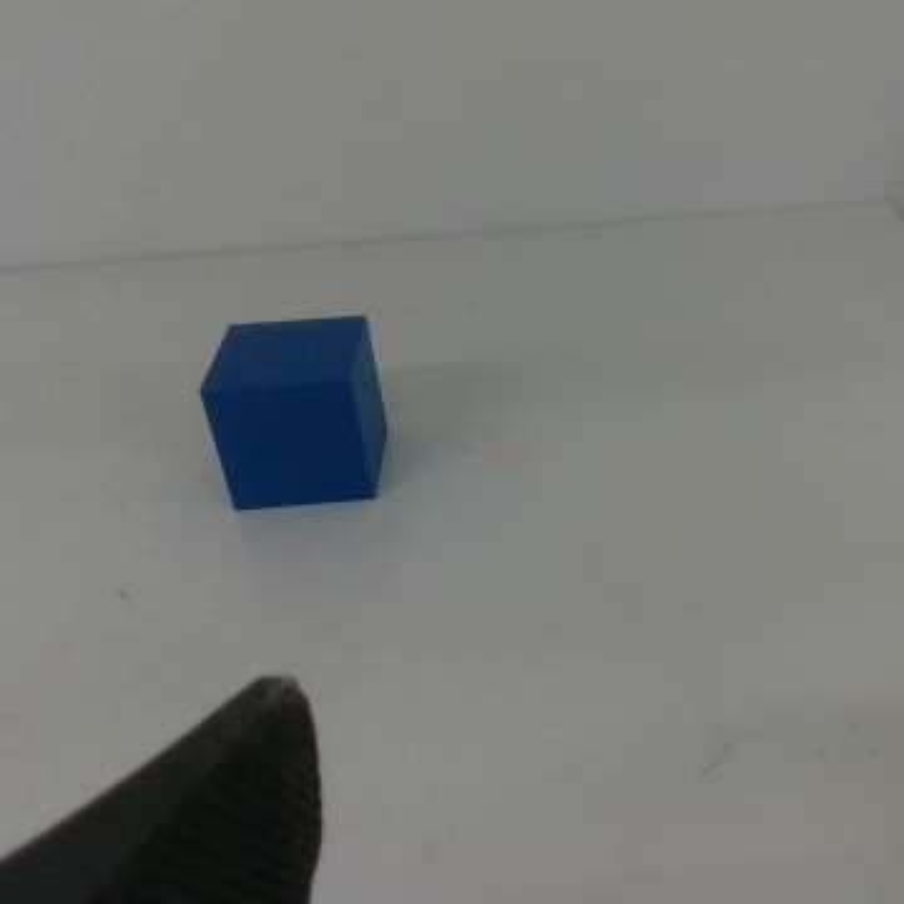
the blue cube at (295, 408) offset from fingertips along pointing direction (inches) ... 10.6
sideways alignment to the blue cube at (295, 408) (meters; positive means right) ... -0.112
